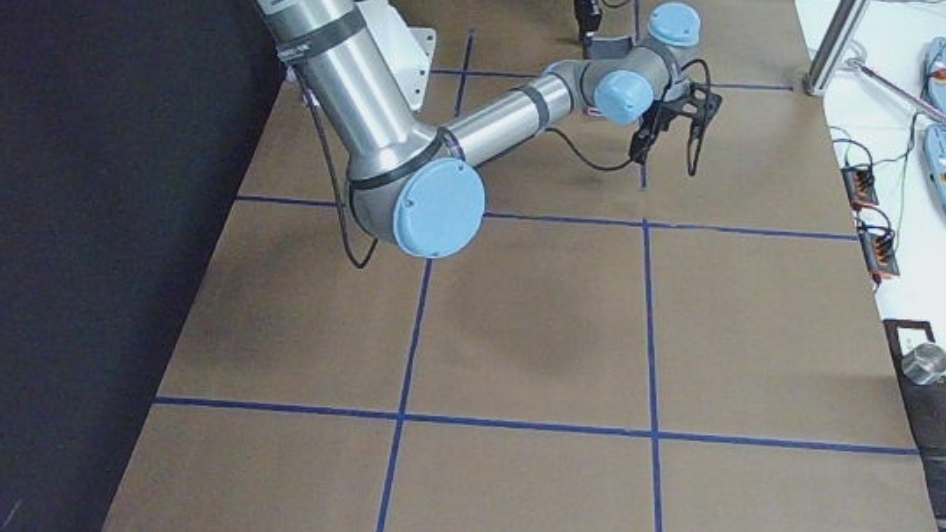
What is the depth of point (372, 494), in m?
0.957
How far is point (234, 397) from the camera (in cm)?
103.9
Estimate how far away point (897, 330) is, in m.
1.141
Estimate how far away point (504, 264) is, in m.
1.183
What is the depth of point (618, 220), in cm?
124.3
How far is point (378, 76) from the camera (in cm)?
67.3
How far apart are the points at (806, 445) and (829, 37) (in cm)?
82.3
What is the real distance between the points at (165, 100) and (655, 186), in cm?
91.4
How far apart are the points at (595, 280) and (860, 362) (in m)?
0.458
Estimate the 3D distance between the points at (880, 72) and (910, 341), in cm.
79.2
